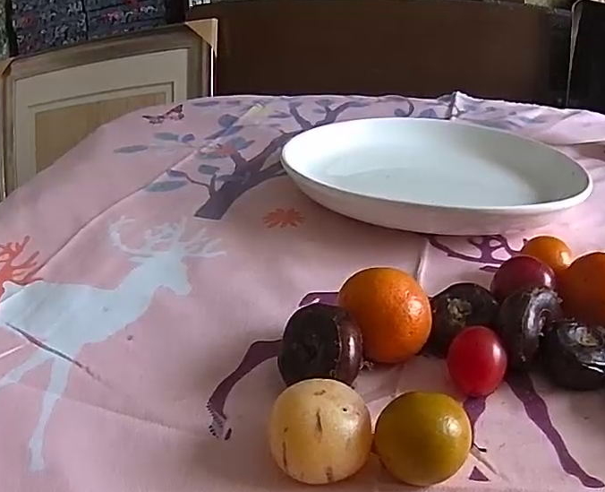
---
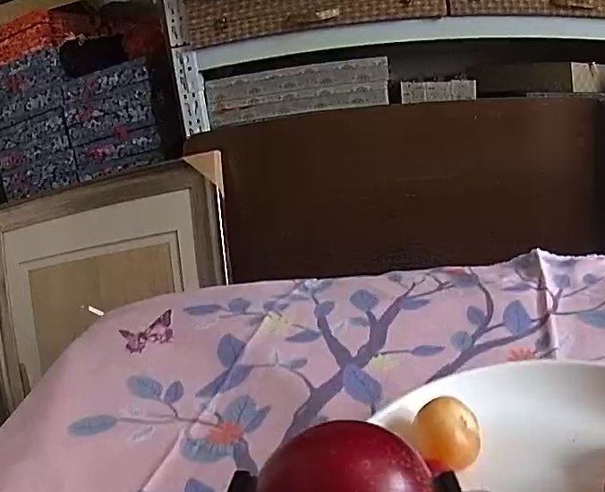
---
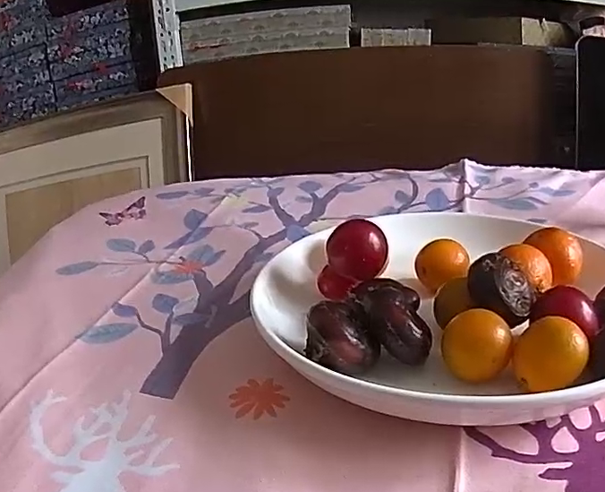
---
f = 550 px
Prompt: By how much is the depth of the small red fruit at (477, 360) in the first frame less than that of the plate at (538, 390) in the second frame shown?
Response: 8.5 cm

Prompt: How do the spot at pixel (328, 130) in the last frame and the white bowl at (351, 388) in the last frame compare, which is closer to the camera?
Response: the white bowl at (351, 388) in the last frame

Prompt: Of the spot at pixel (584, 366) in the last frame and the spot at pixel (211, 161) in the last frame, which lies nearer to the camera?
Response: the spot at pixel (584, 366) in the last frame

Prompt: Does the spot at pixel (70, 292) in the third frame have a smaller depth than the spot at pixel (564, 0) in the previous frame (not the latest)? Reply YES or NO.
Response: YES

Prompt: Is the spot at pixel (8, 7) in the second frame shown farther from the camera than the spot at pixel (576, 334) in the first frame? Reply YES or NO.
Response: YES

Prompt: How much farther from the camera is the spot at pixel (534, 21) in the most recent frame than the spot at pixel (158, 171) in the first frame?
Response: 63.8 cm

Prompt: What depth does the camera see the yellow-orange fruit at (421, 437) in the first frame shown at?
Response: about 18.6 cm

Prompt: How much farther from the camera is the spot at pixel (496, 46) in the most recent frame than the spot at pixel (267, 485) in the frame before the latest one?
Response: 103.2 cm

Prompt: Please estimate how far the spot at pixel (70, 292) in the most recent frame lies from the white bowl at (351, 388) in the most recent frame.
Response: about 29.3 cm

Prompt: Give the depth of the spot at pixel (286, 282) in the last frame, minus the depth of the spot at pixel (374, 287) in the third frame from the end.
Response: 11.6 cm

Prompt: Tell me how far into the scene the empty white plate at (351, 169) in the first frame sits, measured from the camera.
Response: about 49.3 cm

